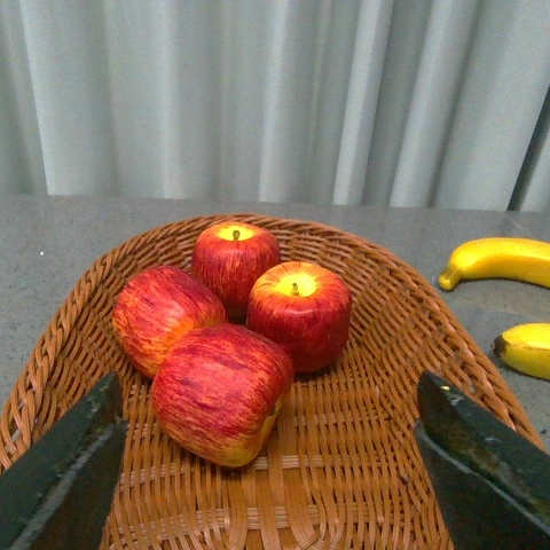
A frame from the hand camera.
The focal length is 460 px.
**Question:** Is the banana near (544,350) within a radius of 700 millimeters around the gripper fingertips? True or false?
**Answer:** True.

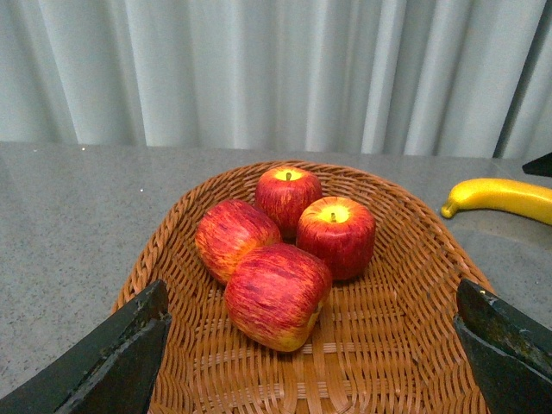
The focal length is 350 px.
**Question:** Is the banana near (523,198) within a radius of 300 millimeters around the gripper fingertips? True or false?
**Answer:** False.

